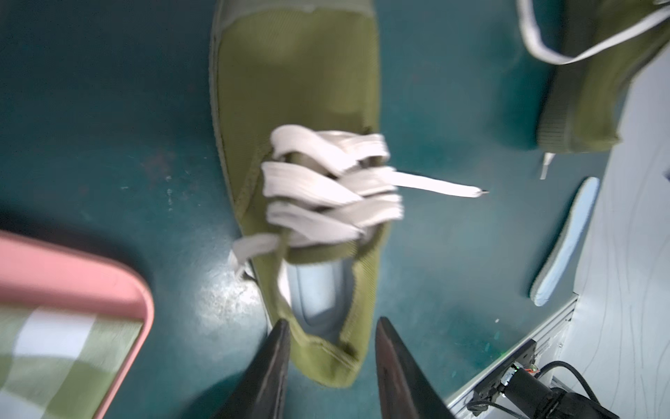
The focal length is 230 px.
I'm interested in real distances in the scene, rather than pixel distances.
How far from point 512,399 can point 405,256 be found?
1.468 ft

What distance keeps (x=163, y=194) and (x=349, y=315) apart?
139 mm

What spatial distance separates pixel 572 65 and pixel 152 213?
1.354 ft

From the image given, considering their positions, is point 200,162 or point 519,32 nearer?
point 200,162

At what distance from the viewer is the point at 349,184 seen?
0.095m

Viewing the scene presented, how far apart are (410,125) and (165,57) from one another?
0.579ft

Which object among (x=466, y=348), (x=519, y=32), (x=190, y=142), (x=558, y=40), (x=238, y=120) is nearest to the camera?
(x=238, y=120)

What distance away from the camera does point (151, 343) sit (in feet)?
0.502

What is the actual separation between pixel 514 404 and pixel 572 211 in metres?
0.355

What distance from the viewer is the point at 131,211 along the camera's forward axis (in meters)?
0.131

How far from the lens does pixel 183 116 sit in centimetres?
13.0

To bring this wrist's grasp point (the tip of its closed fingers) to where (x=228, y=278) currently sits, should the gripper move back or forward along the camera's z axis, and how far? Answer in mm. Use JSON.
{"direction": "forward", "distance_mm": 70}

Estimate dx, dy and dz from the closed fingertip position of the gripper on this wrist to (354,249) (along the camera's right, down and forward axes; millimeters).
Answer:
(10, -32, 6)

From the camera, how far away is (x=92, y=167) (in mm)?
118

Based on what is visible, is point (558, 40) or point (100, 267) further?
point (558, 40)

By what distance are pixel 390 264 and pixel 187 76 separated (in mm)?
216

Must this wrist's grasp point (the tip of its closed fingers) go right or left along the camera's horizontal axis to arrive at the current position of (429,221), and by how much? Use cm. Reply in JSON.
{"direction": "right", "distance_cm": 10.4}

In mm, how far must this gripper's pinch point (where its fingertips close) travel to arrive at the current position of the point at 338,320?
95

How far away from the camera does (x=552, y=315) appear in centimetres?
53.2

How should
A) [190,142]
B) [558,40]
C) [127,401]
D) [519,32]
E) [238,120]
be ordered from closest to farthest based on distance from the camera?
[238,120] → [190,142] → [127,401] → [519,32] → [558,40]

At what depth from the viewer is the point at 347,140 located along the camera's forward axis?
96 mm

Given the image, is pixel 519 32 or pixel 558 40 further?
pixel 558 40

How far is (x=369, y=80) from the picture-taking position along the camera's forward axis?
11.9 centimetres

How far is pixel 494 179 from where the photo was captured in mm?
288

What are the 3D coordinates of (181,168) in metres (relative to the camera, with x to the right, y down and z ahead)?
(-0.087, -0.019, 0.136)

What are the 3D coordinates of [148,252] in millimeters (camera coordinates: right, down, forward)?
(-109, 27, 139)

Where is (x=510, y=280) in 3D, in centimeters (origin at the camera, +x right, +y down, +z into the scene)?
(29.1, 11.7, 38.2)
